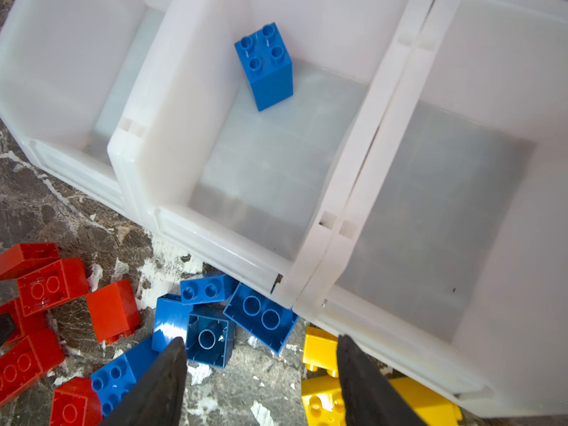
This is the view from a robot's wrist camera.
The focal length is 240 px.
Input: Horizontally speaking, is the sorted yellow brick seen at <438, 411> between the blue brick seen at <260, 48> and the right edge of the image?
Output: yes
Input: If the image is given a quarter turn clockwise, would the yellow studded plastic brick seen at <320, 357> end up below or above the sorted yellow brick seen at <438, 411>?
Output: above
